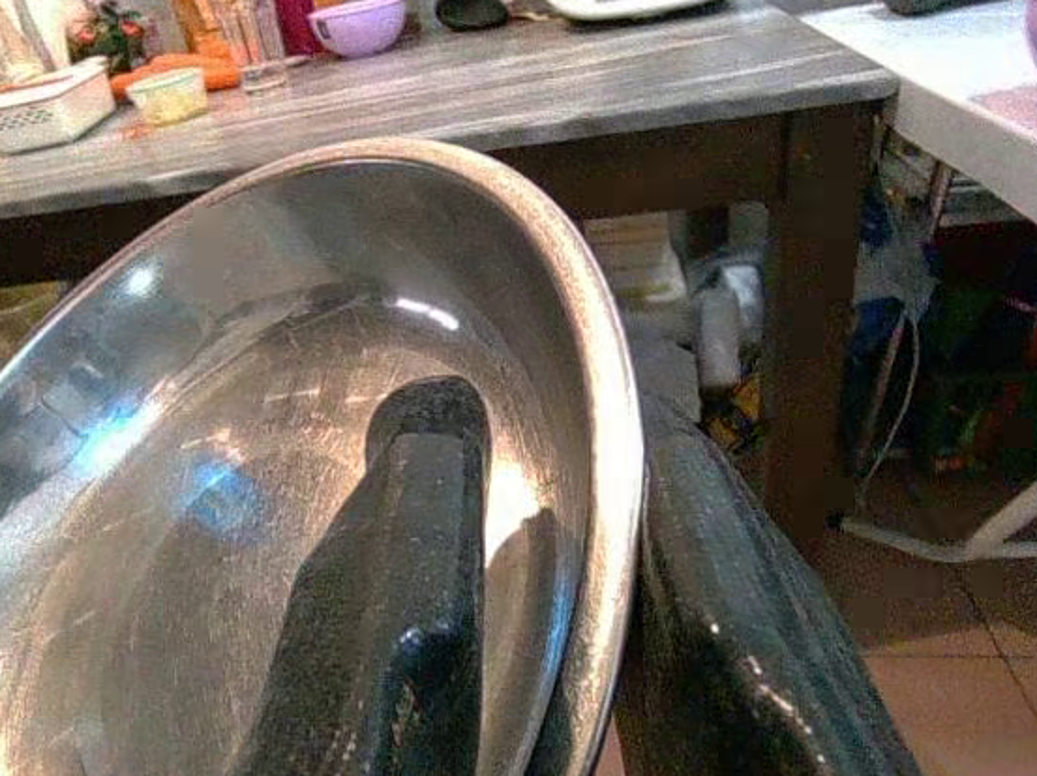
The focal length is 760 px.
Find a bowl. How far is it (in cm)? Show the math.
Location: (364, 27)
Opposite edges: (320, 37), (404, 18)
Span in pixels = √((404 − 320)² + (37 − 18)²) = 86 px
True span ≈ 11.7 cm
Distance from the camera = focal length × true span / span in pixels = 760 × 11.7 / 86 = 103.4 cm
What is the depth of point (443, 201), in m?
0.13
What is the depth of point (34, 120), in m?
0.85
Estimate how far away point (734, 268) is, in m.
1.20
